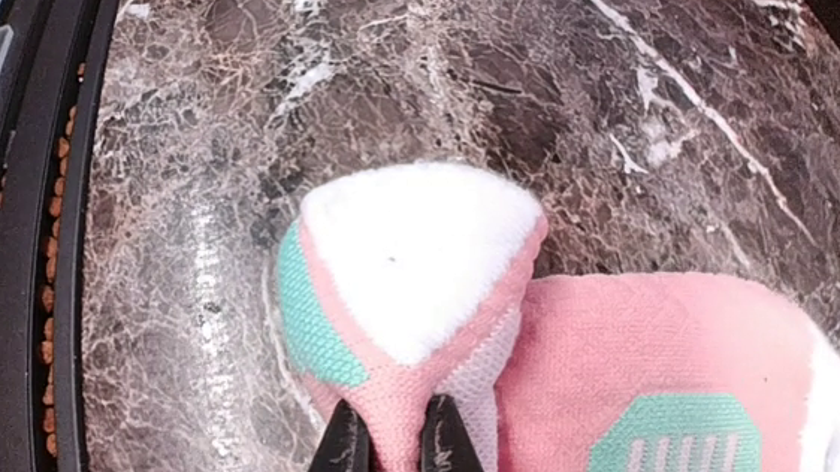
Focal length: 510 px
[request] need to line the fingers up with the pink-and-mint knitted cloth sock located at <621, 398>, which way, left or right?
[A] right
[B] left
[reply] A
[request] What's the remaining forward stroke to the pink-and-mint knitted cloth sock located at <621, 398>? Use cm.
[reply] 0.9 centimetres
